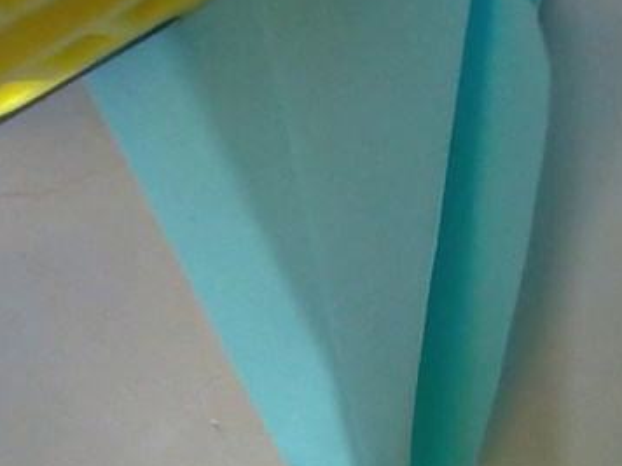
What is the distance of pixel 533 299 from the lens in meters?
0.072

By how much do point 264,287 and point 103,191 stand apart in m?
0.041

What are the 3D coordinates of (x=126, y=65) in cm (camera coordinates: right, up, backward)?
(-2.7, 2.5, -10.9)

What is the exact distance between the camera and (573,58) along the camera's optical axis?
0.064 m

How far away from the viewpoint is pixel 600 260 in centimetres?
6.7

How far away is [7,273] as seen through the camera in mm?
160

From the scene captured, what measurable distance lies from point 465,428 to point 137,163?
0.220ft

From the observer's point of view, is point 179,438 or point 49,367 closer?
point 179,438

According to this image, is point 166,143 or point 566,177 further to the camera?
point 166,143

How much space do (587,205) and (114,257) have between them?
8.9cm

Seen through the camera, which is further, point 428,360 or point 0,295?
point 0,295

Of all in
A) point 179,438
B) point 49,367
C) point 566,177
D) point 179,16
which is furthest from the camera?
point 49,367

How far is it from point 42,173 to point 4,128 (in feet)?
0.044

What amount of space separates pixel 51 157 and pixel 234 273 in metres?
0.051

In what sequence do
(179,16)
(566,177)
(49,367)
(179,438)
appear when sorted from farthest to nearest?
(49,367) > (179,438) > (179,16) > (566,177)

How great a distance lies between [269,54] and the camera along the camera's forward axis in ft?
0.286

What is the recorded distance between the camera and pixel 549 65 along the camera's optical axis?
0.065 m

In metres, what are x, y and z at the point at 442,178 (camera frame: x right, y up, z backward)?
(0.015, 0.006, -0.075)

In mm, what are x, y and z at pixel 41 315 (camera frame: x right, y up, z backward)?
(-59, -18, -156)

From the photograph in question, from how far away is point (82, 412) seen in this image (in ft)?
0.511

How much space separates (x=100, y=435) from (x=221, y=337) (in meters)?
0.058

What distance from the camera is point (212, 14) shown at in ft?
0.303

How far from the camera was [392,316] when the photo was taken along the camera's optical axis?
85 millimetres
